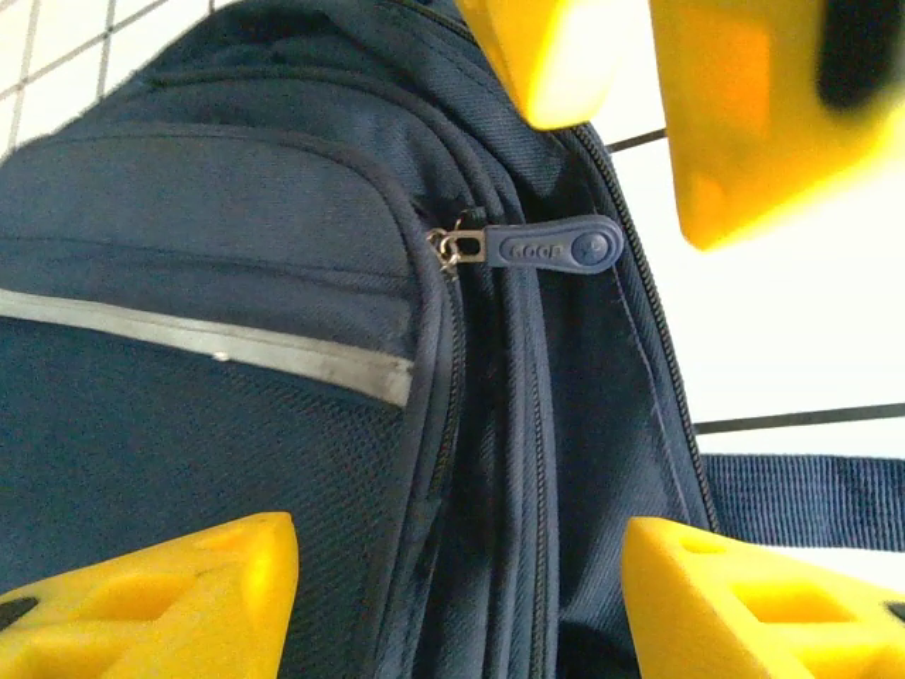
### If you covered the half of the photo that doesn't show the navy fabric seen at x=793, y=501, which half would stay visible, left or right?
right

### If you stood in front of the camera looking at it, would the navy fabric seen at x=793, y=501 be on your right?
no

